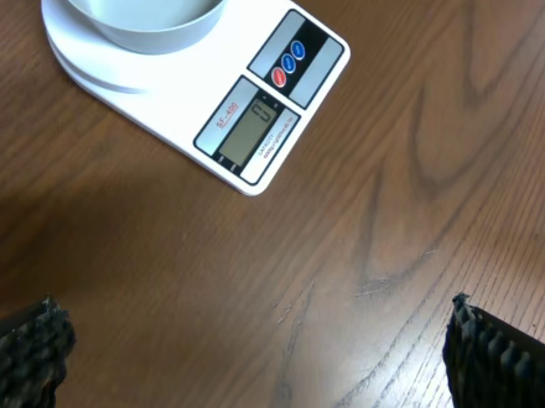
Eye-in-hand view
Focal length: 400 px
Right now, the scale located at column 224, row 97 is 9 inches from the gripper tips.
The display sits 9 inches from the gripper's fingertips.
